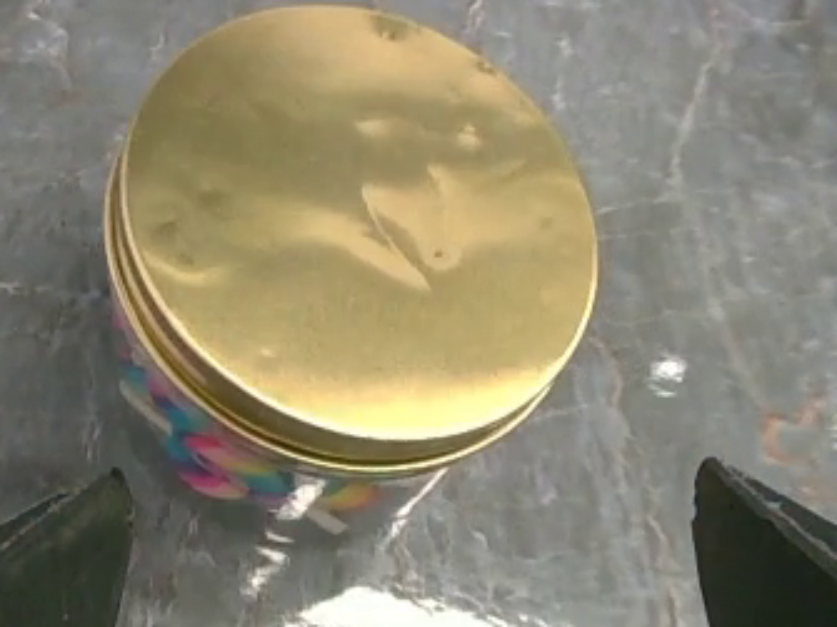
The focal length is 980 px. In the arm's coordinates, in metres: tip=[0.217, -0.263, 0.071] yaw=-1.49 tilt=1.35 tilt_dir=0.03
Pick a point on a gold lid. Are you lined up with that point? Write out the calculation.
Gold lid: at (361, 231)
Spot straight below the gripper: (345, 595)
Offset right in the image ≈ -0.011 m
Offset up in the image ≈ 0.041 m
Image right, in the arm's axes = (cos(yaw), sin(yaw)) = (cos(-1.49), sin(-1.49)) = (0.081, -0.997)
Image up, in the arm's axes = (-sin(yaw), cos(yaw)) = (0.997, 0.081)
Move = offset right * image right + offset up * image up = -0.011 * (0.081, -0.997) + 0.041 * (0.997, 0.081) = (0.040, 0.014) m
Target = tip + move = (0.217, -0.263) + (0.040, 0.014) = (0.257, -0.249) m
Distance to move = sqrt(0.040^2 + 0.014^2) = 0.042 m
Lined up (within 0.02 m)? 0.042 >= 0.02, so no
